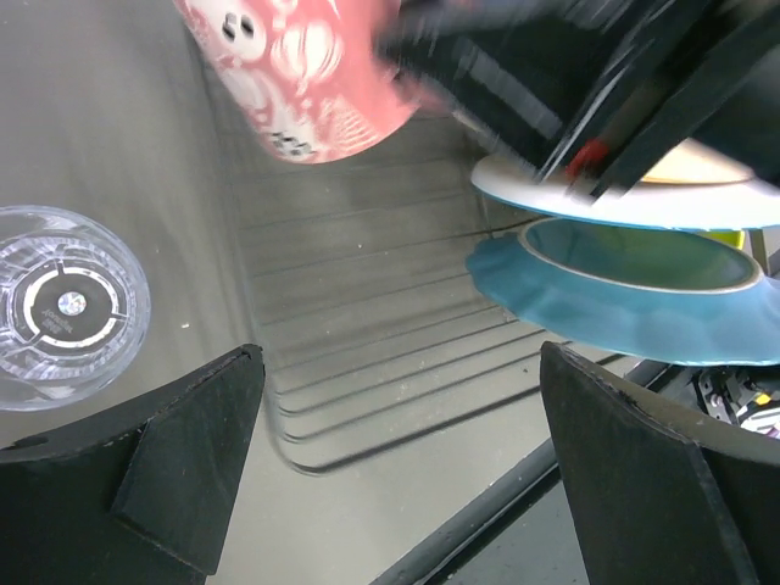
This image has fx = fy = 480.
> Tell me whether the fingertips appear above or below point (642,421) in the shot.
above
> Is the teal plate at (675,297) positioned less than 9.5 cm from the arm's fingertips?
no
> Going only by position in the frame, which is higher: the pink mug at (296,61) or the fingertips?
the pink mug at (296,61)
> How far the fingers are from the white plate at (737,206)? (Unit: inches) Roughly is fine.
about 8 in
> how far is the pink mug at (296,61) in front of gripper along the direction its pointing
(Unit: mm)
about 97 mm
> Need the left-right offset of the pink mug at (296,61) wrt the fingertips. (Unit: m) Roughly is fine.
0.04 m to the left
